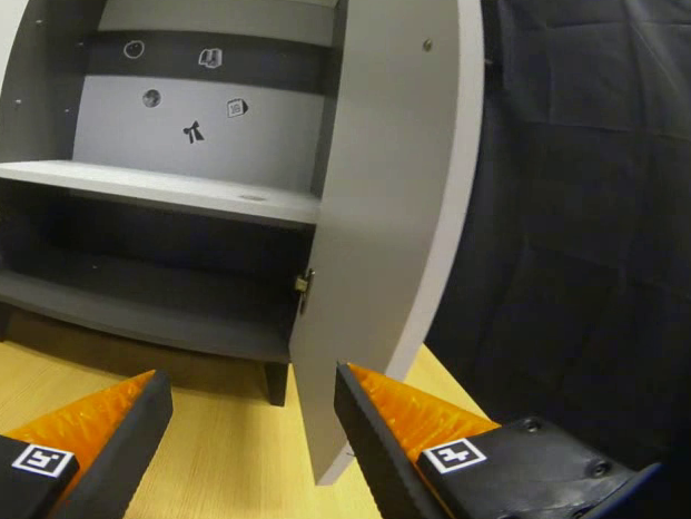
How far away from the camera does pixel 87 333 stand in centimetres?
51.2

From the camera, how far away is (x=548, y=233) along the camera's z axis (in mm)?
918

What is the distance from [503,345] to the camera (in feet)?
3.353

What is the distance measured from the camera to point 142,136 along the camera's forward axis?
0.545 meters

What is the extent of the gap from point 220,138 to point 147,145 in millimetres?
145

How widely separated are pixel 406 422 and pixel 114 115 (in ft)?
2.337

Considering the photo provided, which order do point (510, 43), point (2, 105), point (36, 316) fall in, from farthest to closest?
point (510, 43)
point (36, 316)
point (2, 105)

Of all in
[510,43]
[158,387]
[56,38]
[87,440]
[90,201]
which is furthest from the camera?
[510,43]

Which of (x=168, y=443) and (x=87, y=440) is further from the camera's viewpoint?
(x=168, y=443)

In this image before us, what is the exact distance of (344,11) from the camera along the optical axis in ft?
1.472

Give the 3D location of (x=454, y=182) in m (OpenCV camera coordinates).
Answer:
(0.056, -0.041, 0.167)

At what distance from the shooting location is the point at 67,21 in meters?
0.332

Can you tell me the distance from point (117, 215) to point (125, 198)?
0.045 m

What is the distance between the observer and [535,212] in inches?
37.64

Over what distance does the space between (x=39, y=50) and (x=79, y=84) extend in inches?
6.47

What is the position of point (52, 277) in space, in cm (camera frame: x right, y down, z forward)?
(-48.5, 5.4, 45.2)

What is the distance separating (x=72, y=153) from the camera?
1.698 feet

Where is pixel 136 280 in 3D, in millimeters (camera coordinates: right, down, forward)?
(-372, 52, 561)

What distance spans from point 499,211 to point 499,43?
0.684m

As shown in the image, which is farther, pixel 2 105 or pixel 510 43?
pixel 510 43

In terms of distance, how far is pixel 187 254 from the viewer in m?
0.663

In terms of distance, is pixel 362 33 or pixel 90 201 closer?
pixel 362 33

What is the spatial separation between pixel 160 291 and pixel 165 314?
3.24 inches
